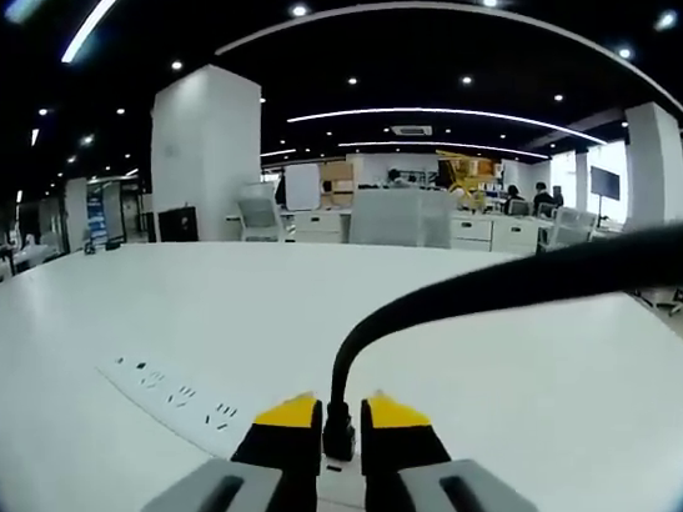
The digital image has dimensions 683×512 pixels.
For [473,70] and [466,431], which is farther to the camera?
[473,70]

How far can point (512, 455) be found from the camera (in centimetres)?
9.7

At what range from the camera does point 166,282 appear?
0.43 m

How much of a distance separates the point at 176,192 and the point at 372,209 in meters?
2.41

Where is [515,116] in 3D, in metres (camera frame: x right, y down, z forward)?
(3.353, -2.767, 3.770)

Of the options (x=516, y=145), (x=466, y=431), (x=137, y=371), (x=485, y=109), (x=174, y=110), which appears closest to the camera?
(x=466, y=431)

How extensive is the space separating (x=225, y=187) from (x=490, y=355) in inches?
115.75

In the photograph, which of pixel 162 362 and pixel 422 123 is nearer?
pixel 162 362

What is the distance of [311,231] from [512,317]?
6.498 ft

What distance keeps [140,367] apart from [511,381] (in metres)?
0.33

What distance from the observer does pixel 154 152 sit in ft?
8.05

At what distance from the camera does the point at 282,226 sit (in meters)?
2.26

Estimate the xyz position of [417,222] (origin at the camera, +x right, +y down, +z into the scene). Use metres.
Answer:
(0.337, -0.149, 1.130)

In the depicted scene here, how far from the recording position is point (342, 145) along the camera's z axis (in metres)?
5.22

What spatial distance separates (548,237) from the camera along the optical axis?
1.64 meters

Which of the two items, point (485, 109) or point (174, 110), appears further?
point (485, 109)

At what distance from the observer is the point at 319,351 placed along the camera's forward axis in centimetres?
22.9

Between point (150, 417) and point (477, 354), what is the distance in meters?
0.28

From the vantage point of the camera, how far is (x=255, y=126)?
3016 millimetres

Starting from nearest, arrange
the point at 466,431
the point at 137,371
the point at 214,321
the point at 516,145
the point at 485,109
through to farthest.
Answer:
the point at 466,431 → the point at 137,371 → the point at 214,321 → the point at 485,109 → the point at 516,145

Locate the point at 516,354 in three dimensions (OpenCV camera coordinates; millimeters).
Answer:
(166, 90, 197)

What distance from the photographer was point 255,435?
65 mm

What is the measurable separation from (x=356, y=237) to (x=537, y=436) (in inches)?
44.42
